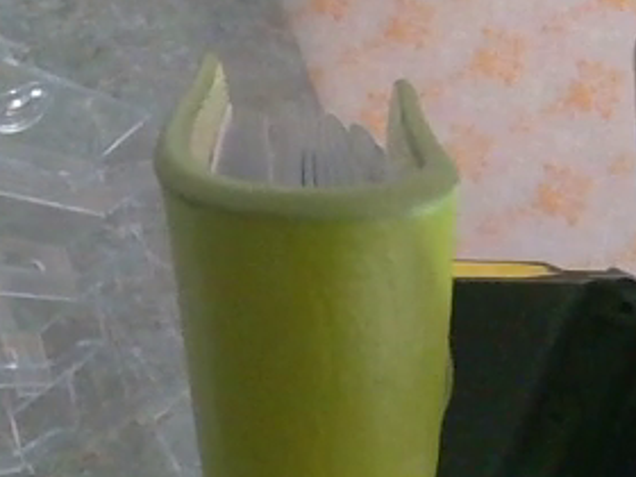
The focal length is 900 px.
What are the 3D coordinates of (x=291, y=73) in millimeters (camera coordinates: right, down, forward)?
(-23, -145, 788)

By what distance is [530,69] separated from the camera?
78.5 cm

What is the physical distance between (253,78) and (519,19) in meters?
0.259

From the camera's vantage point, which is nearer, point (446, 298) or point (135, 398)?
point (446, 298)

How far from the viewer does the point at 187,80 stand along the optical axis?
595 millimetres

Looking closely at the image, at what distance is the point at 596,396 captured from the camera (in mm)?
172

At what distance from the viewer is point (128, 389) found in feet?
1.333

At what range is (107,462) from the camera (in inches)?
14.75

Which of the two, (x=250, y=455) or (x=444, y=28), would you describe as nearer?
(x=250, y=455)

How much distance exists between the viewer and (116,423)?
1.280 ft

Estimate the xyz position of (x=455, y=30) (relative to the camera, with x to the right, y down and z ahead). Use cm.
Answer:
(12.7, -19.2, 82.2)

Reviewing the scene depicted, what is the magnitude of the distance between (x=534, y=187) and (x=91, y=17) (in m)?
0.412

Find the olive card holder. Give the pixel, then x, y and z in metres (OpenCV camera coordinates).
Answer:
[312,412], at (0.000, 0.010, 0.052)

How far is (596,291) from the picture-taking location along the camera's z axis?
172mm

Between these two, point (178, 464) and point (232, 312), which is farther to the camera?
point (178, 464)

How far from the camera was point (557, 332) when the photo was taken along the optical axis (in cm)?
17.0
